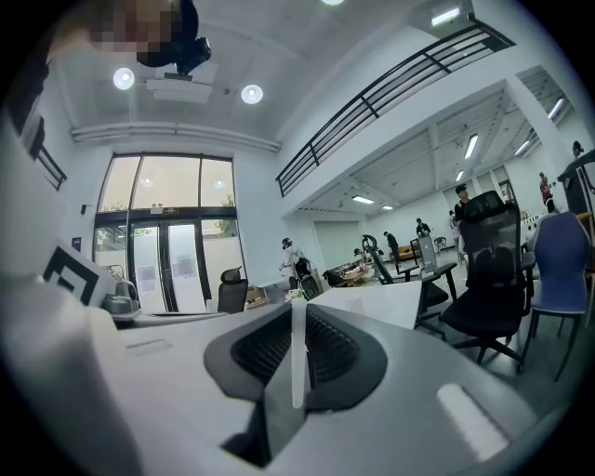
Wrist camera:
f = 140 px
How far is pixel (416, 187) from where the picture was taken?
The camera is 12.5 feet from pixel (416, 187).
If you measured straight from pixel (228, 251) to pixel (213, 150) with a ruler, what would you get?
Around 9.7 feet.
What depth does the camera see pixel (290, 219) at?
That's 13.5 feet.
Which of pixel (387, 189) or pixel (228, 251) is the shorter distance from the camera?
Pixel (228, 251) is closer to the camera.
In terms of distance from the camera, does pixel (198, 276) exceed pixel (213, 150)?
nope
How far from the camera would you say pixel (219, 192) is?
11.1 feet or so.
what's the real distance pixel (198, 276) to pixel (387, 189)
Roughly 18.5 feet in a straight line.
